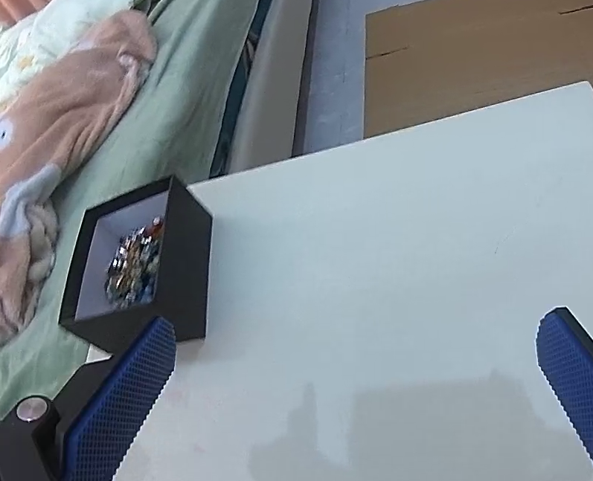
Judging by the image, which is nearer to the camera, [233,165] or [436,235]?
[436,235]

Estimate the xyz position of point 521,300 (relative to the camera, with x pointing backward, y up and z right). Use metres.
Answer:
(-0.240, -0.038, 0.128)

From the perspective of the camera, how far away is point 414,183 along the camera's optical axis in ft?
1.05

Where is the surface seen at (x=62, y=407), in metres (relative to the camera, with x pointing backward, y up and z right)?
(-0.080, -0.035, -0.048)

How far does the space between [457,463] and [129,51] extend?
2.269 ft

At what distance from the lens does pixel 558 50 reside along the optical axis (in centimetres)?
87.5

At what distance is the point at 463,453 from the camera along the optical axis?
214mm

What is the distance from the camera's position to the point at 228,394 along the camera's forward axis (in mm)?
299

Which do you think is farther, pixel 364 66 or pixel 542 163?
pixel 364 66

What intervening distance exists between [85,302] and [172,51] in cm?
46.8

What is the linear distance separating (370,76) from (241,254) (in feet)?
2.97

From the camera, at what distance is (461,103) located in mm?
934

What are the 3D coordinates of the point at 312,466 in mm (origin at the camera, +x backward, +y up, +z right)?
(-249, -135, 6)

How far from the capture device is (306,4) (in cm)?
123.5

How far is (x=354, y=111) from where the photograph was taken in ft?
3.52

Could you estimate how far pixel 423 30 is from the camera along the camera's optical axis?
1.13m

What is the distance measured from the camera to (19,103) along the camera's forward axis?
598mm

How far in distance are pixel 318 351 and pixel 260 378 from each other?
0.04 m

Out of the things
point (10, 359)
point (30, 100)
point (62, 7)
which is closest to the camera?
point (10, 359)

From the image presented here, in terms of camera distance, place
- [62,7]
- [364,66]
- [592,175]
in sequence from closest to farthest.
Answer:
[592,175] → [62,7] → [364,66]

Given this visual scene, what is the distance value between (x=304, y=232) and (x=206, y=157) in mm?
335

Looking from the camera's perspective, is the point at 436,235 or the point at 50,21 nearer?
the point at 436,235

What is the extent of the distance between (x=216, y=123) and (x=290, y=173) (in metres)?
0.33
